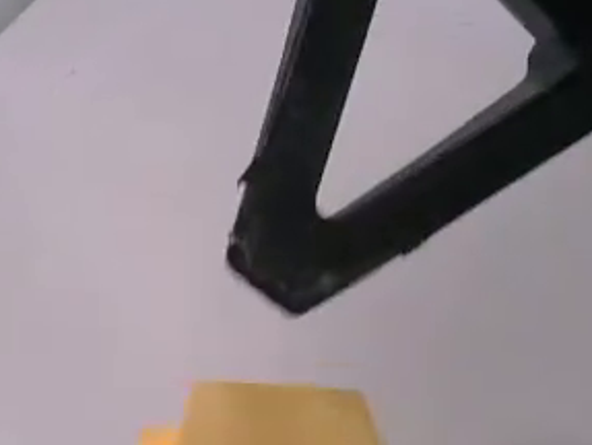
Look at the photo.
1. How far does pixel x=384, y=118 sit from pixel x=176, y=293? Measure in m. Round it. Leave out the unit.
0.11
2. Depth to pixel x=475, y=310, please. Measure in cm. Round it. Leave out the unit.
28
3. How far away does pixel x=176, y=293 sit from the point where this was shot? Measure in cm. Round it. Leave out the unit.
30
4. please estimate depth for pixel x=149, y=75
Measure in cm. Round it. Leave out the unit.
37
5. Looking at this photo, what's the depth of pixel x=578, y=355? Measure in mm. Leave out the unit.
261
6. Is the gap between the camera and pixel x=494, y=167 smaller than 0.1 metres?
no
